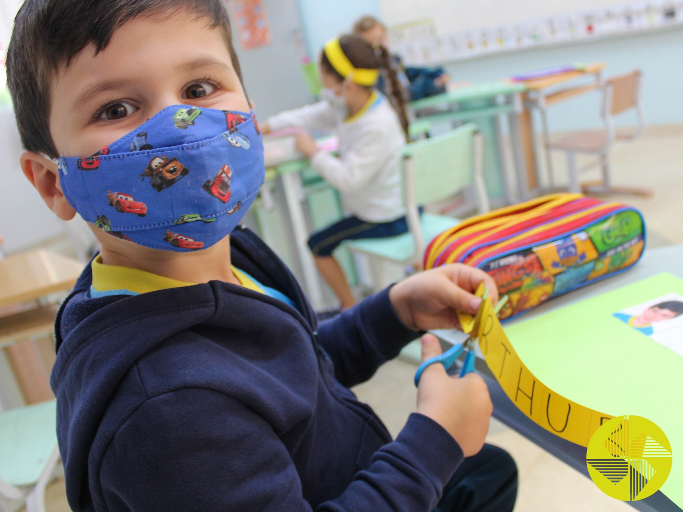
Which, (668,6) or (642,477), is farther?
(668,6)

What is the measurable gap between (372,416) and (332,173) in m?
1.45

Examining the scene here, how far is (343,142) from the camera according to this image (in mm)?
2262

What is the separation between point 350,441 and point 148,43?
1.65 feet

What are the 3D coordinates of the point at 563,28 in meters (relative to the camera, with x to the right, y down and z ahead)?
(1.92, -1.96, 4.78)

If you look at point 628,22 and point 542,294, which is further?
point 628,22

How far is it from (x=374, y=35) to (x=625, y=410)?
343cm

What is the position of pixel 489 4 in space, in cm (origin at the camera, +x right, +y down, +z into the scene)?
(135, -231, 507)

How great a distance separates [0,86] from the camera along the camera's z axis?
186 inches

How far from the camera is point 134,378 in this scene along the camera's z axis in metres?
0.49

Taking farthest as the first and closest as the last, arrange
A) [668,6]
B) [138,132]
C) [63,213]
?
[668,6] → [63,213] → [138,132]

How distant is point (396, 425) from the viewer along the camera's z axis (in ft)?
5.81

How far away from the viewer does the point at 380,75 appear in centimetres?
251

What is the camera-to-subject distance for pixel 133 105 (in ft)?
1.79

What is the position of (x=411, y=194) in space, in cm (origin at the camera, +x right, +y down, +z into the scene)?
(23, -20, 182)

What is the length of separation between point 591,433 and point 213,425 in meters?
0.33

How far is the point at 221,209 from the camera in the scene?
567mm

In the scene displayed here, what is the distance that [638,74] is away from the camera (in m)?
3.23

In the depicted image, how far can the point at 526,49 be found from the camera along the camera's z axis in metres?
5.12

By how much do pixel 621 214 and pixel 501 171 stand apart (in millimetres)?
3017

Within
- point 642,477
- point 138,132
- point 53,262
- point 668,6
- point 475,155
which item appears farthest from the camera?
point 668,6

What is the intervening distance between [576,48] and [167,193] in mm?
5188
